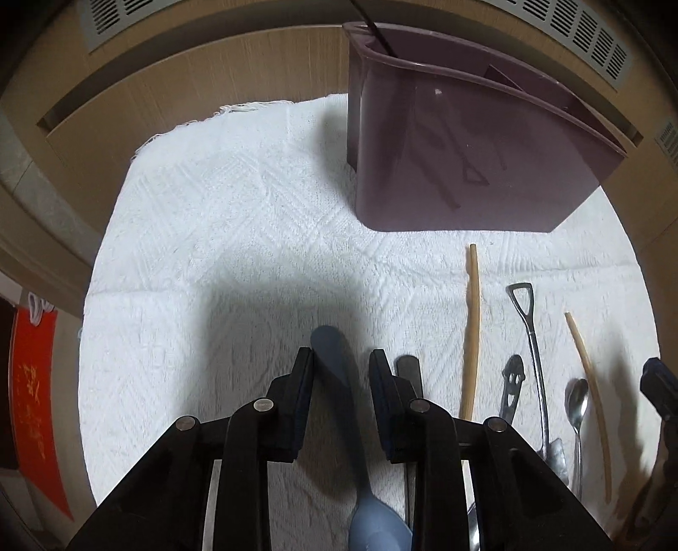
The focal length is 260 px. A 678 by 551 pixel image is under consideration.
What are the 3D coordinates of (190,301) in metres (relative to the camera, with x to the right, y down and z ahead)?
(-0.087, 0.009, 0.133)

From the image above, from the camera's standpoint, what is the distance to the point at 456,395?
11.9 centimetres

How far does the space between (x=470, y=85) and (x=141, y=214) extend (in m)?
0.225

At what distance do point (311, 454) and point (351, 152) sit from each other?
0.182 meters

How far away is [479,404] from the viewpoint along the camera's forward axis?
0.117 metres

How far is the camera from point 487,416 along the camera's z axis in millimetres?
114

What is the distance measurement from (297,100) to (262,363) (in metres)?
0.230

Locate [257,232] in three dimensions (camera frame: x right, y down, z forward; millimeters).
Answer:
(-51, -33, 152)

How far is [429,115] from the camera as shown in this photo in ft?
0.258

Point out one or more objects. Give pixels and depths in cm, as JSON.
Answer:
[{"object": "smooth blue plastic spoon", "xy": [339, 382], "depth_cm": 12.1}]

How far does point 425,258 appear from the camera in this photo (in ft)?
0.488

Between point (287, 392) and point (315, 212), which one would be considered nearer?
point (287, 392)

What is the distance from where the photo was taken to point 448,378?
12.3 cm

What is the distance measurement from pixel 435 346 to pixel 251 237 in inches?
4.84

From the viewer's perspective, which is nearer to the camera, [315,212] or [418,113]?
[418,113]

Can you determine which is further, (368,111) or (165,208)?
(165,208)

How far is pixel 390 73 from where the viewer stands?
6.5 centimetres

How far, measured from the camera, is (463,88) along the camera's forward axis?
2.56 inches
